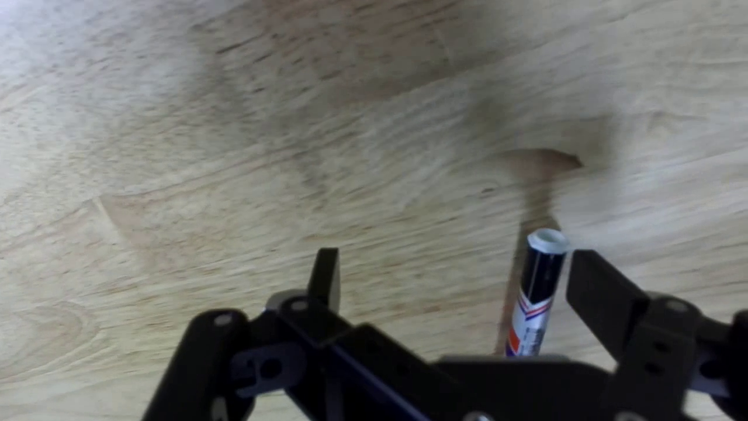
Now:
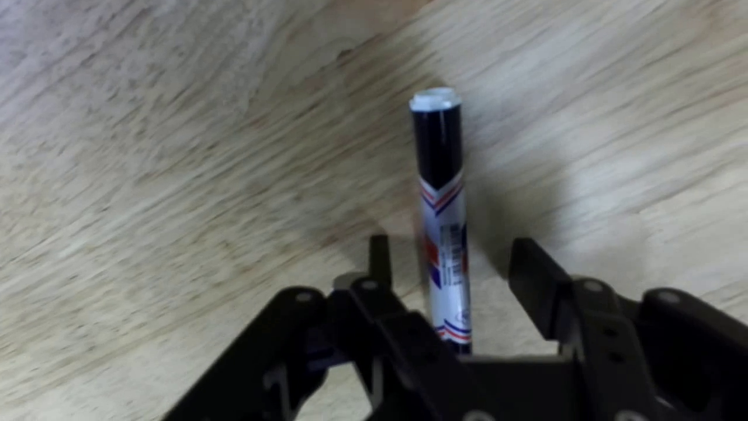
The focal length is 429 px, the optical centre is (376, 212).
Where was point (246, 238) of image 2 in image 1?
[371, 293]
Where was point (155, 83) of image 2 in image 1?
[341, 179]
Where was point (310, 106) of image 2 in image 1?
[450, 218]
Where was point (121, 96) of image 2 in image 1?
[313, 182]
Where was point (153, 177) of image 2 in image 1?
[316, 237]
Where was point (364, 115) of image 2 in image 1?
[489, 233]
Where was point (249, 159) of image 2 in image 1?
[392, 242]
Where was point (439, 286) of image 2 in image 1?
hidden
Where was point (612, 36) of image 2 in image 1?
[698, 223]
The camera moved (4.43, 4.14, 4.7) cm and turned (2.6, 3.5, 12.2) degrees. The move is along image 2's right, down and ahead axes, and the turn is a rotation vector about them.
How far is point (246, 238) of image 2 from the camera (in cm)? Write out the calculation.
Same point in image 1: (371, 293)
Lens distortion: small
With the camera's turn undone = (371, 293) rotated by (-2.6, -3.5, -12.2) degrees = (364, 315)
Shift in x = 364 - 246 = 118 px
Pixels from centre = 364 - 376 = -12 px
Depth = (focal length * move right - pixels from centre * move ahead) / shift = (429 * 4.43 - (-12) * 4.7) / 118 = (1900.47 - (-56.4)) / 118 = 1956.87 / 118 = 16.6 cm
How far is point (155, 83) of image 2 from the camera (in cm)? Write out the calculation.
Same point in image 1: (341, 179)
Lens distortion: small
With the camera's turn undone = (341, 179) rotated by (-2.6, -3.5, -12.2) degrees = (311, 209)
Shift in x = 311 - 155 = 156 px
Pixels from centre = 311 - 376 = -65 px
Depth = (focal length * move right - pixels from centre * move ahead) / shift = (429 * 4.43 - (-65) * 4.7) / 156 = (1900.47 - (-305.5)) / 156 = 2205.97 / 156 = 14.1 cm
